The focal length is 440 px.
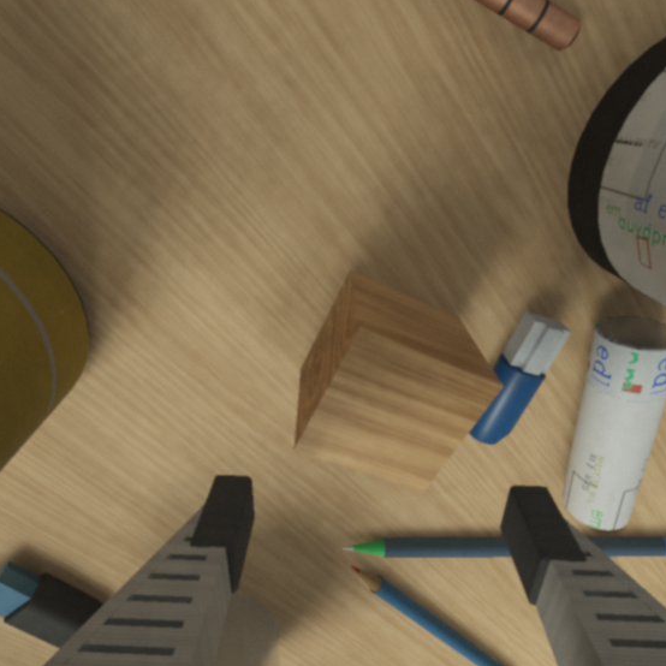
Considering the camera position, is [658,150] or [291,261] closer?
[658,150]

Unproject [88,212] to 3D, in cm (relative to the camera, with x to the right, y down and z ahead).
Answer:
(-6.4, -3.2, 11.6)

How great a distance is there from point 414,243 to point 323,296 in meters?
0.030

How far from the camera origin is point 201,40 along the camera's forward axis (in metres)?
0.099

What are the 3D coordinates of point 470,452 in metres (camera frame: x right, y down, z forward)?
(0.049, 0.043, 0.158)

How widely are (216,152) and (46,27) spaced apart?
0.043 m

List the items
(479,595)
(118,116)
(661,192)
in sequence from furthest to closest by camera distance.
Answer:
(479,595)
(118,116)
(661,192)

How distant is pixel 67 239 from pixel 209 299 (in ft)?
0.132

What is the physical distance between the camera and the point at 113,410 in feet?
0.477

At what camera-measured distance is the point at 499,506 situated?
0.171 m

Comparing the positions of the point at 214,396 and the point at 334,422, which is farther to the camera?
the point at 214,396

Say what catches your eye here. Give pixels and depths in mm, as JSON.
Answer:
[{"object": "battery", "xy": [617, 420], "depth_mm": 128}, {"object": "plug", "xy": [519, 374], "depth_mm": 128}, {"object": "pen", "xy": [499, 547], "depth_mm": 173}, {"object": "cube", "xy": [390, 385], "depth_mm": 99}]

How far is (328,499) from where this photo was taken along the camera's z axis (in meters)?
0.167

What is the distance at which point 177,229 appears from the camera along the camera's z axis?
0.118m

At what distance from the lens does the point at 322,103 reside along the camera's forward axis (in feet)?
0.345

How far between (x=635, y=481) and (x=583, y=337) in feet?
0.158

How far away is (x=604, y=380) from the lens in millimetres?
126

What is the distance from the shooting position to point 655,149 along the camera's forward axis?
85mm
